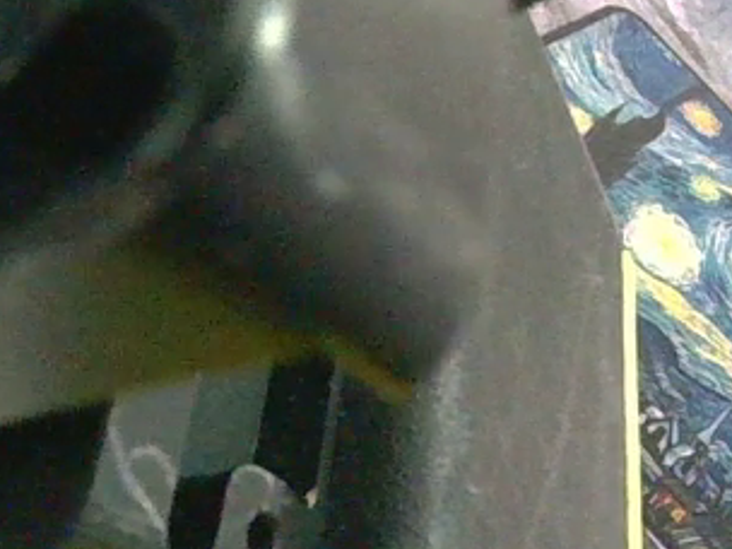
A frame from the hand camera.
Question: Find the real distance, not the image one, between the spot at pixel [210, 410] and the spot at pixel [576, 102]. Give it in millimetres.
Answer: Just about 303 millimetres.

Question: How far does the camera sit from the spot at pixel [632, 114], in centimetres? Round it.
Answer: It's roughly 35 centimetres from the lens.

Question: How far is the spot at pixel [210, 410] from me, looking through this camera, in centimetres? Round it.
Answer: 6 centimetres.

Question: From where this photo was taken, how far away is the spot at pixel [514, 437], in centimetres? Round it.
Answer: Roughly 7 centimetres.

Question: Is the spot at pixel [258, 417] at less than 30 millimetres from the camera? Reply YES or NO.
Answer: NO

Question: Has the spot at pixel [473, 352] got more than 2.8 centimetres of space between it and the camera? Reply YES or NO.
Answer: YES

